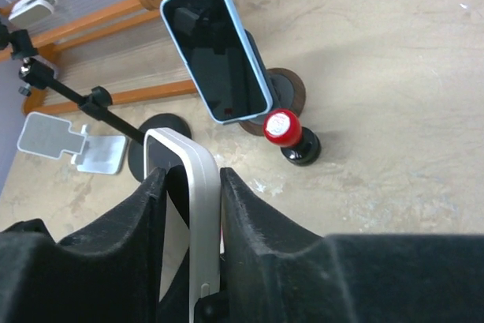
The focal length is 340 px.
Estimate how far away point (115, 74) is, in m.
0.646
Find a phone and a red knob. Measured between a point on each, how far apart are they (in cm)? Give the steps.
Phone: pixel (199, 14), depth ≈ 33.9 cm
Red knob: pixel (283, 129), depth ≈ 32.7 cm
Gap in the image plane ≈ 13.9 cm
Depth gap = 33.9 - 32.7 = 1.2 cm
Distance = √(gap in the image plane² + depth gap²) = √(13.9² + 1.2²) = 14.0 cm
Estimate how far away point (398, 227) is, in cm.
30.9
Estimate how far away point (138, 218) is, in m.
0.089
